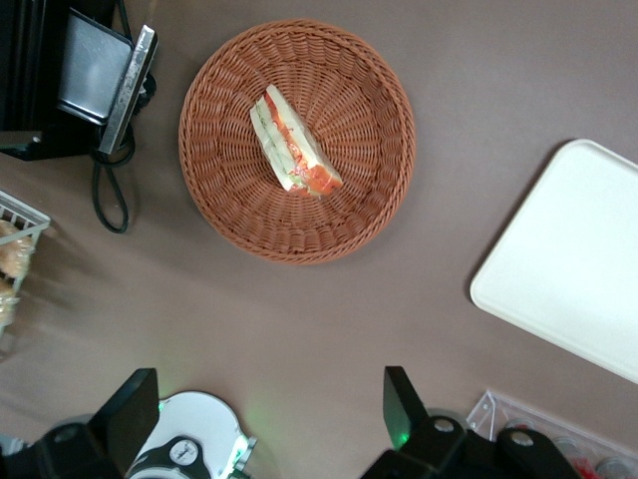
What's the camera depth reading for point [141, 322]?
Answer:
634 mm
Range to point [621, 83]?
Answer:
481 mm
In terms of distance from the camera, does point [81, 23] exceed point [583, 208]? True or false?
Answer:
false
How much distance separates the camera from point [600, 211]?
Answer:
528 mm
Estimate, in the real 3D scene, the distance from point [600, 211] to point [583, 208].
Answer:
24 mm
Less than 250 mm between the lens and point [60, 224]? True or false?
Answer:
false
